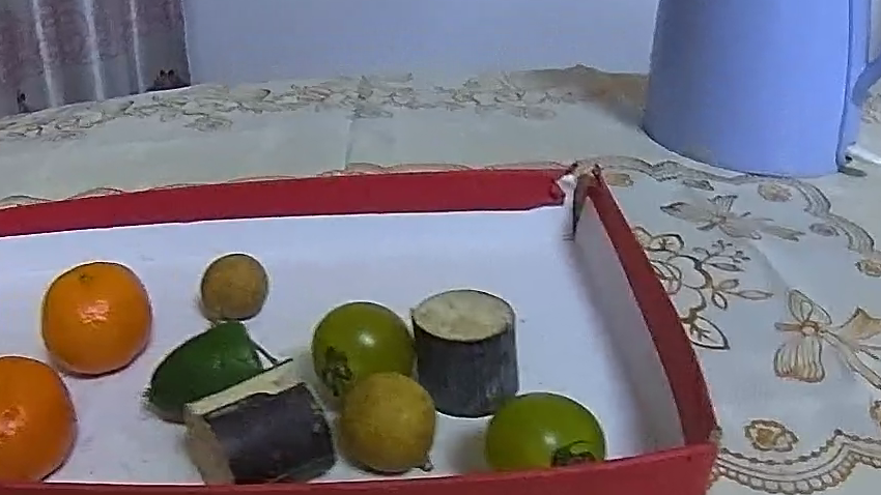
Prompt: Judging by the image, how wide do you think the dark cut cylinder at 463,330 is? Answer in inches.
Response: roughly 1.2 inches

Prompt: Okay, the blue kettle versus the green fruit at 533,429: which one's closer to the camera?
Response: the green fruit

